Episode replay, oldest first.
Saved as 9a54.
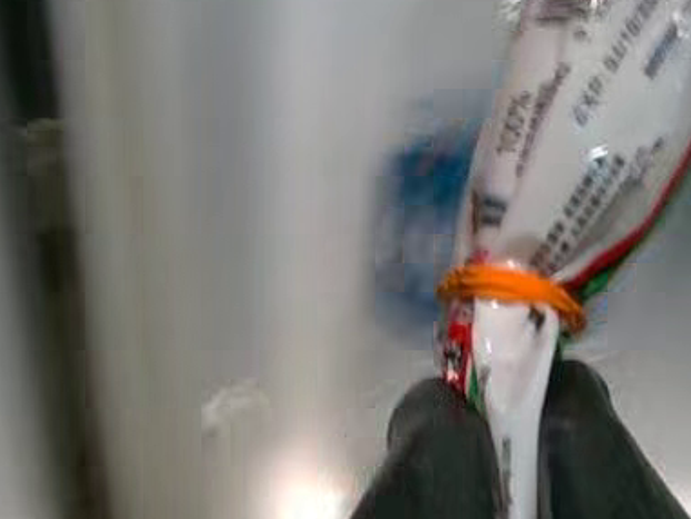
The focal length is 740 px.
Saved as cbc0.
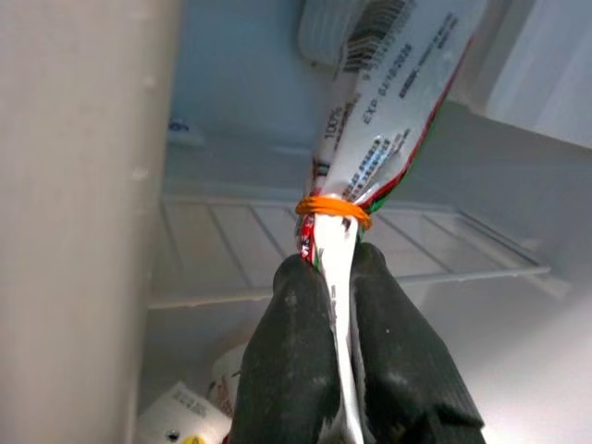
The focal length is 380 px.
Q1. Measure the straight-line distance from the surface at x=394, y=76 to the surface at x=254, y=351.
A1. 6.7 centimeters

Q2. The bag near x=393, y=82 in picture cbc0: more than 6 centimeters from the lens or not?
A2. yep

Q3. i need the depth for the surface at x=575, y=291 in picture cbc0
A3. 31.5 centimeters

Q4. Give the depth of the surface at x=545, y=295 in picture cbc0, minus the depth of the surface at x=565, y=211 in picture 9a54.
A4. 25.4 centimeters

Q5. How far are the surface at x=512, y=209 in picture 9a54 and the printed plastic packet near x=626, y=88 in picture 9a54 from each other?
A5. 1.8 centimeters

